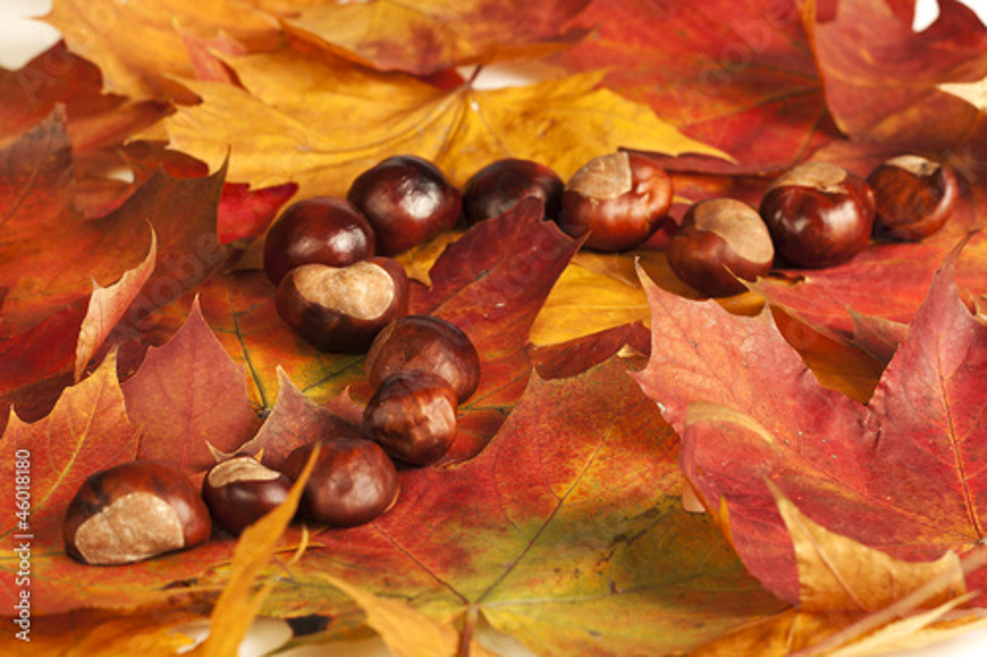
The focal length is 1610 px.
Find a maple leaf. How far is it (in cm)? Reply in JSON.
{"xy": [399, 121], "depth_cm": 52.9}
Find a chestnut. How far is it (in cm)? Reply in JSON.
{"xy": [135, 513], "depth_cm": 34.4}
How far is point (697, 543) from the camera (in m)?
0.354
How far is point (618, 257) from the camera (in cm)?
48.2
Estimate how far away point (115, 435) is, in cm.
36.5
